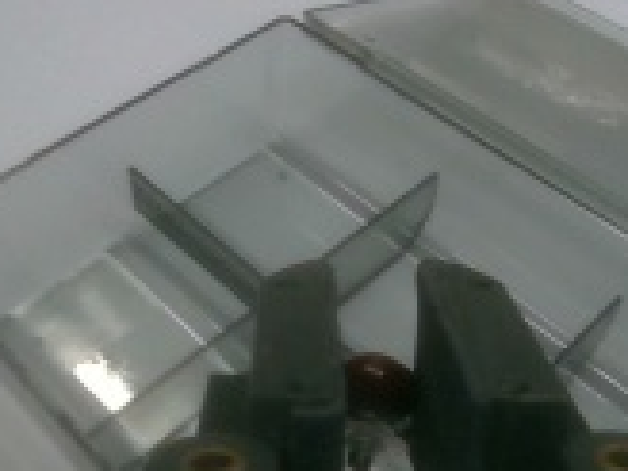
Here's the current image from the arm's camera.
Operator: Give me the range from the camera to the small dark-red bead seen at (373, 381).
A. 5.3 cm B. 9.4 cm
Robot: B.
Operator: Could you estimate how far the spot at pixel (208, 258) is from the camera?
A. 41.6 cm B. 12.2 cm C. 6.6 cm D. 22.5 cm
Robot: D.
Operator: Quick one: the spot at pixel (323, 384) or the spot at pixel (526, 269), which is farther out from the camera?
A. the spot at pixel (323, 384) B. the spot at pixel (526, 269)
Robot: B.
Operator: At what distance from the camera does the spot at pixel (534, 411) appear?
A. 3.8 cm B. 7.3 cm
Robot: B.
